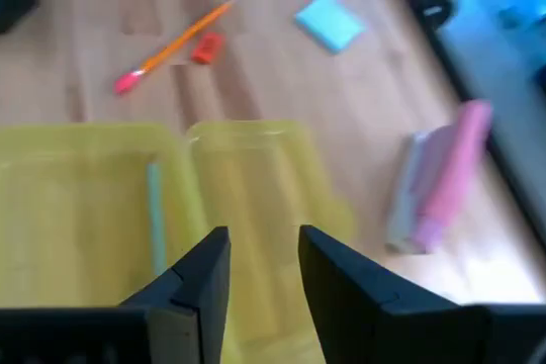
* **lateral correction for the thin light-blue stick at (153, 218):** Left
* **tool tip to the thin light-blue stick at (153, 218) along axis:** 6.0 inches
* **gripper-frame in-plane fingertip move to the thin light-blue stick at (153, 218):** Left 3.3 inches, down 2.8 inches
